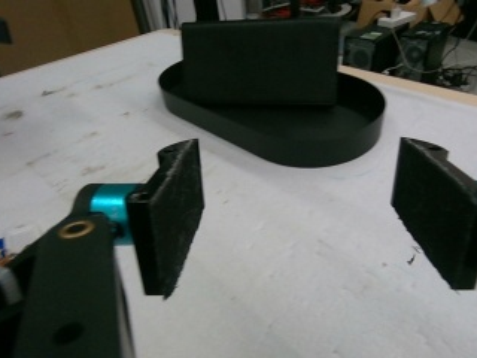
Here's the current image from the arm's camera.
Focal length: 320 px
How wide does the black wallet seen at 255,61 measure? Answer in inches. Around 3.6in across.
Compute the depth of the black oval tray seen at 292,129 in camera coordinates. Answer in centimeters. 34.7cm from the camera.
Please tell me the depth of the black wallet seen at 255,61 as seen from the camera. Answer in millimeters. Maybe 369mm.
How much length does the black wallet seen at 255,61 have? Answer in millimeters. I'd guess 179mm.
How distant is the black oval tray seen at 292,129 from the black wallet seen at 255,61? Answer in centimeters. Best guess: 9.3cm.
